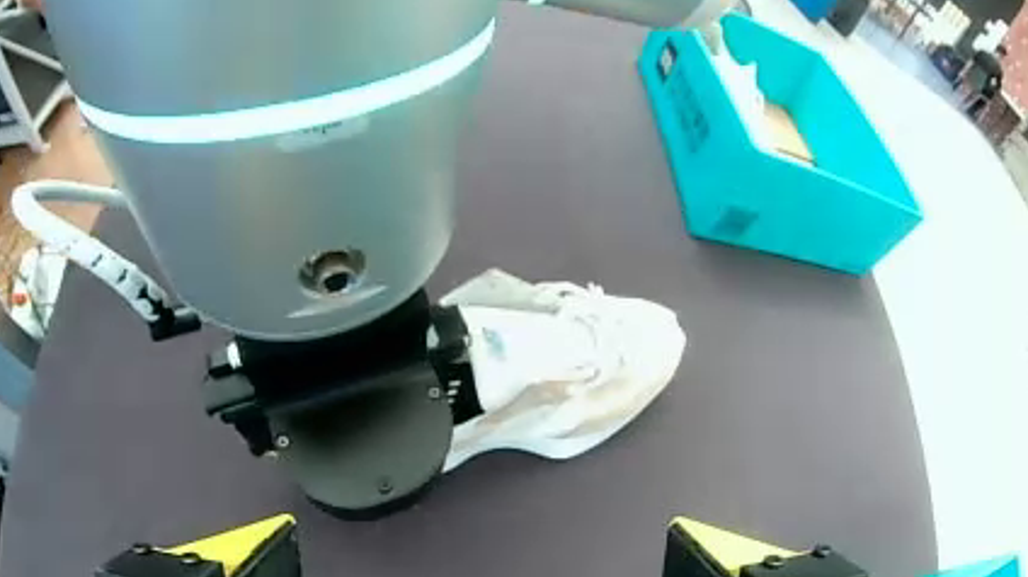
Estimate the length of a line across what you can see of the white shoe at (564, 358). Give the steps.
True size ≈ 12.8 cm
Endpoints: (564, 284), (564, 456)
Size in the image = 456 − 284 = 172 px
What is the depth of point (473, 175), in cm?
51.1
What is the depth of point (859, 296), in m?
0.547
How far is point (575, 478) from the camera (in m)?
0.384
